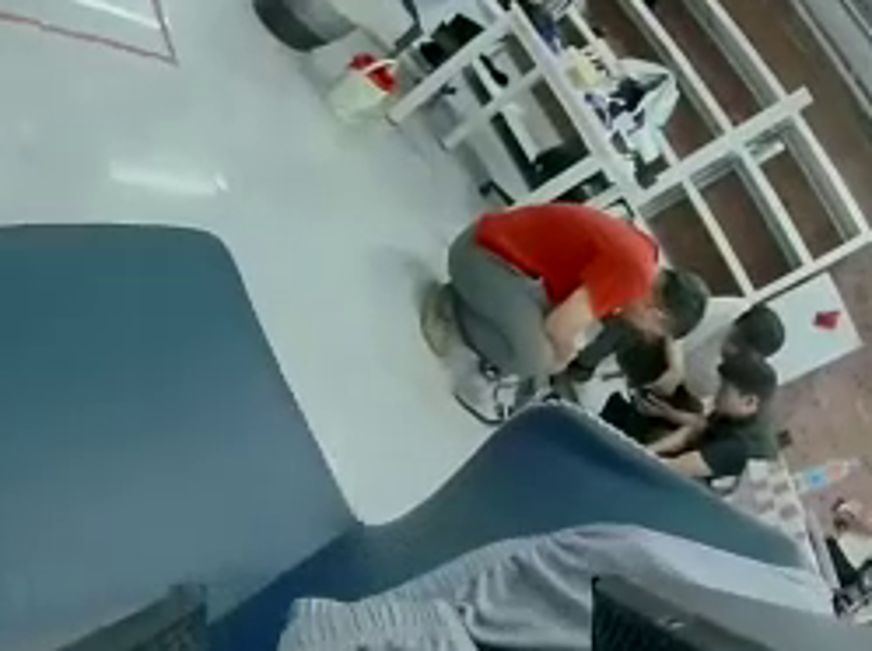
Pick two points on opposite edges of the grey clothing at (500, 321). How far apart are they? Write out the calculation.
Physical size ≈ 38.7 cm
Edges: (496, 255), (504, 374)
Size in the image = √((504 - 496)² + (374 - 255)²) = 119 px
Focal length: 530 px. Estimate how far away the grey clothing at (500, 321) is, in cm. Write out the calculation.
Depth = focal length · physical size / size in the image = 530 · 38.7 / 119 = 172.4 cm
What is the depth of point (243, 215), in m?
1.389
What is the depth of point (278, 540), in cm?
48.5
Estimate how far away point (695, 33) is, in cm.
368.9
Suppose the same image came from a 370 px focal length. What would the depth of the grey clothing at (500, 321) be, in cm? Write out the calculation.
Depth = focal length · physical size / size in the image = 370 · 38.7 / 119 = 120.3 cm
